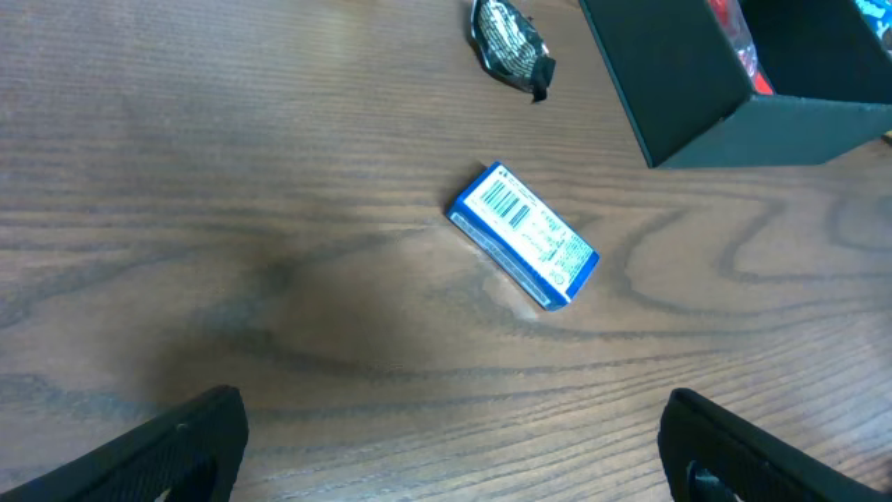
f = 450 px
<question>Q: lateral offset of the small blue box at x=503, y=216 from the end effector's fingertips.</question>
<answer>28 mm right.</answer>
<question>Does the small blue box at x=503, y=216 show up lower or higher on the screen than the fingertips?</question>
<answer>Higher.</answer>
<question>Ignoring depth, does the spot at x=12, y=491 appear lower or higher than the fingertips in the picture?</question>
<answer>Lower.</answer>
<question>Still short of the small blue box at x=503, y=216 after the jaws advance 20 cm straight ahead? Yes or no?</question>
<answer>No.</answer>
